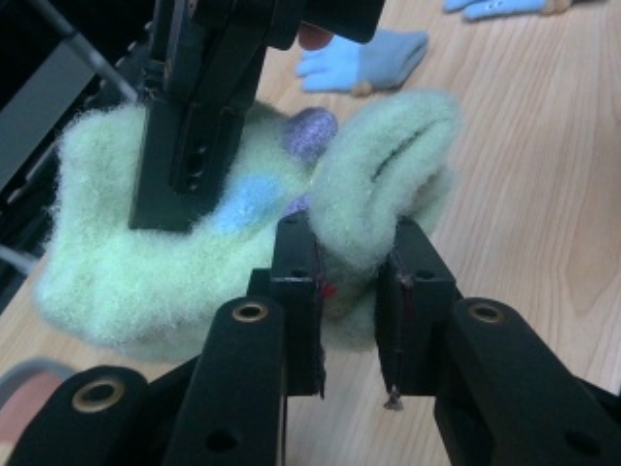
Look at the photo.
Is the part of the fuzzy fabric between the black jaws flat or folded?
Folded
How far into the scene is the green glove seen at (134,282), counting from the camera, in cm?
around 11.2cm
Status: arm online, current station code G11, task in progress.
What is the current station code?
The current station code is G11.
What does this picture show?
Black gripper jaws are holding a fuzzy pale green fabric item with purple and blue spots above a wood-grain table, with light blue knitted items in the background.
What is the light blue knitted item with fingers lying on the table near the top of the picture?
It is a glove.
